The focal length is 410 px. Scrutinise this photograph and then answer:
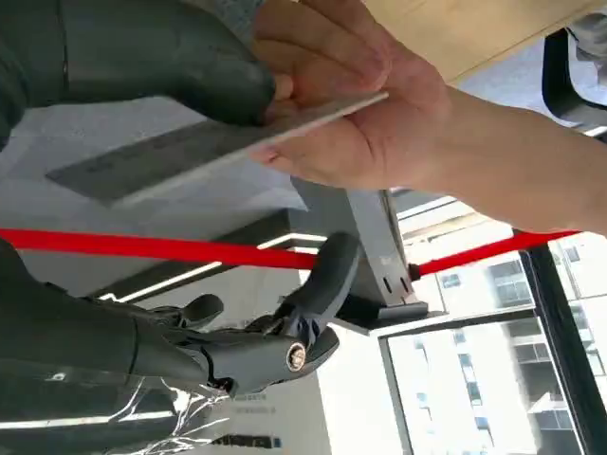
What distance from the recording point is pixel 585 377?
2704 millimetres

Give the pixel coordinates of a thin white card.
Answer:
(217, 146)

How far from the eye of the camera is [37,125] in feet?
5.315

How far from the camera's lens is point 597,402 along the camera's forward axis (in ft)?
8.724

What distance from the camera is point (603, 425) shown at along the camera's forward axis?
262.5 centimetres

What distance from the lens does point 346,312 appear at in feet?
3.705

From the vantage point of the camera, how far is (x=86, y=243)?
0.692m
